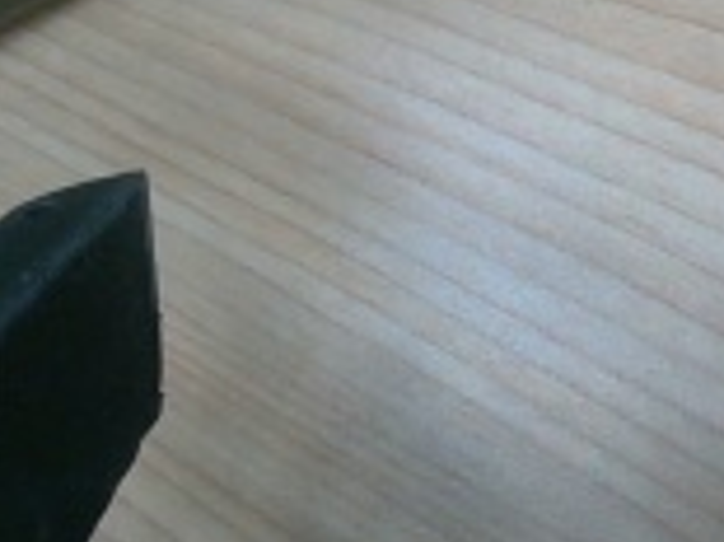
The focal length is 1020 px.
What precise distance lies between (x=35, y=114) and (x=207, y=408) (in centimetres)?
5.7

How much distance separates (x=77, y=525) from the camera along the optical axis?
82 millimetres

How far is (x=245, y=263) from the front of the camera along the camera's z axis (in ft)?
0.458

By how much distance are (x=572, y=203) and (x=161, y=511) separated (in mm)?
66

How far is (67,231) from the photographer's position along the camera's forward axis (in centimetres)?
8.3

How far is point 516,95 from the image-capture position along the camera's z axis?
0.148 meters

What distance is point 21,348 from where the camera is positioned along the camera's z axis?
0.073 metres

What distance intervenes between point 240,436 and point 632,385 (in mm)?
48

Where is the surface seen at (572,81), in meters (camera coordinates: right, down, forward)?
(0.032, -0.028, 0.148)

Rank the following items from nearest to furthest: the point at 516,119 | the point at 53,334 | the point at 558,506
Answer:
the point at 53,334 → the point at 558,506 → the point at 516,119

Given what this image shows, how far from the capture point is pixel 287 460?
0.125 meters

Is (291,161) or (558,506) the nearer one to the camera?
(558,506)

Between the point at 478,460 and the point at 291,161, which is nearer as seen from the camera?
the point at 478,460

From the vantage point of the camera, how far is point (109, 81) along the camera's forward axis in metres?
0.158

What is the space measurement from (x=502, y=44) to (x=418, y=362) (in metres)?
0.054

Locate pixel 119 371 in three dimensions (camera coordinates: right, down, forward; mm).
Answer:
(-20, 8, 88)

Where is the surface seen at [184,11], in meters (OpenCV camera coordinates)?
(-0.028, -0.042, 0.164)

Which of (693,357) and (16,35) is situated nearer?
(693,357)

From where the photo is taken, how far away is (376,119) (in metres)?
0.149

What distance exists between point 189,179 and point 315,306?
0.028m

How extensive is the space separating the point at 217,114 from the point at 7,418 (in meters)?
0.088

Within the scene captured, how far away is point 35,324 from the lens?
0.075 meters

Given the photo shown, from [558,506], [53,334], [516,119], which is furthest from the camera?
[516,119]
